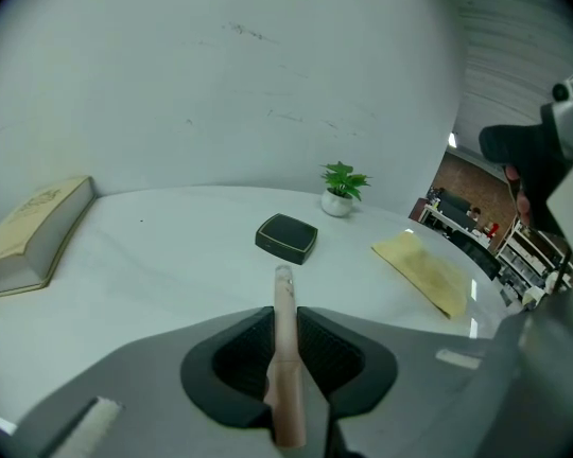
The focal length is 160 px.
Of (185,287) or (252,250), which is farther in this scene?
(252,250)

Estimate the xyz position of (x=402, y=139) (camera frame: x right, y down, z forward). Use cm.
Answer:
(54.1, -42.3, 59.3)

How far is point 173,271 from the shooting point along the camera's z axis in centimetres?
13.2

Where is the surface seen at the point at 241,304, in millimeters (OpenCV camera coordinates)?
(-38, 64, 124)

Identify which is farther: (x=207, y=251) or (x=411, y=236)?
(x=411, y=236)

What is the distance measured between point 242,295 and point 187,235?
0.11 metres

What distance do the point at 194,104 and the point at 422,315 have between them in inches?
18.33

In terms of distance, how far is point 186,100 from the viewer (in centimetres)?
20.7

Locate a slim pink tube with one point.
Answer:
[283,329]

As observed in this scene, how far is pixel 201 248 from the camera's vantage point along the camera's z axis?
6.53 inches

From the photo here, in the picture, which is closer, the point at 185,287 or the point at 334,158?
the point at 185,287

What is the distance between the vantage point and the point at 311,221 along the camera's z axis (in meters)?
0.27

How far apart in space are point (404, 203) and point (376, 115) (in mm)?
849

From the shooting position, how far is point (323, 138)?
1.299ft

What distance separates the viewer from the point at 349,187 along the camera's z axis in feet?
0.87

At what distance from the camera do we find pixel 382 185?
2.289ft

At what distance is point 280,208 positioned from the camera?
11.41 inches

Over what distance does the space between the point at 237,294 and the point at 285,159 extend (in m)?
0.34
